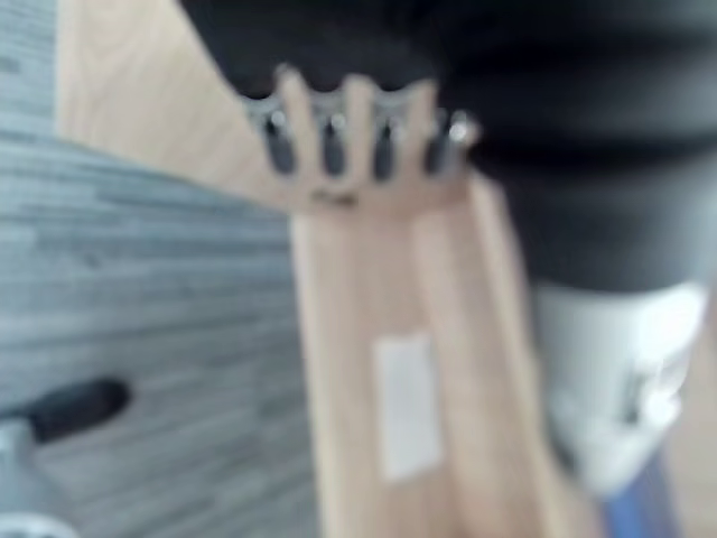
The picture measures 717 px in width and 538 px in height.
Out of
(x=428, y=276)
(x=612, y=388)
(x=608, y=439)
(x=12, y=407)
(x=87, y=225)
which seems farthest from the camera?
(x=428, y=276)

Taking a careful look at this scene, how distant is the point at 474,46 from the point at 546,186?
0.092ft

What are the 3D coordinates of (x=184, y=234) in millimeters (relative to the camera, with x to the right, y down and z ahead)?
(-312, -93, 603)

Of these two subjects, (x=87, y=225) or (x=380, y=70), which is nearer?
(x=380, y=70)

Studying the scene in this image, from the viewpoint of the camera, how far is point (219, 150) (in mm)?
429

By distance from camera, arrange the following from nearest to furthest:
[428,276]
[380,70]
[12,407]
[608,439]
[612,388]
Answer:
[380,70]
[612,388]
[608,439]
[12,407]
[428,276]

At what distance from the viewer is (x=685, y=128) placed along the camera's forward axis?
53mm

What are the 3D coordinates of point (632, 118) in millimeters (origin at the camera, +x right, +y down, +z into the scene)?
(40, -26, 53)

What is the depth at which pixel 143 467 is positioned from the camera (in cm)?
50.4

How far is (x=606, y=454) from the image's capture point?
0.16 m

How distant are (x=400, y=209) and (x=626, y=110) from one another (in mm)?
602

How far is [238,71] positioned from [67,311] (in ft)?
1.88

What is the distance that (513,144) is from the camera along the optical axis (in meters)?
0.07

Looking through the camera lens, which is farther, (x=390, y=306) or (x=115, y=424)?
(x=390, y=306)

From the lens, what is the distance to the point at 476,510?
0.59m

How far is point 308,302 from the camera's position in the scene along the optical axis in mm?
621

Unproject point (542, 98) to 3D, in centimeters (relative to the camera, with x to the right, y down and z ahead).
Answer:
(2.8, -3.1, 5.6)

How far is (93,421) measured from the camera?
48.4cm

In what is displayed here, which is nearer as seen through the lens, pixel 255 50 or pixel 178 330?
pixel 255 50

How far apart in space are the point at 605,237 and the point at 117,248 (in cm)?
64.8

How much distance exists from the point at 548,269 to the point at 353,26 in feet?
0.22

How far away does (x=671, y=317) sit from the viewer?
0.08 metres
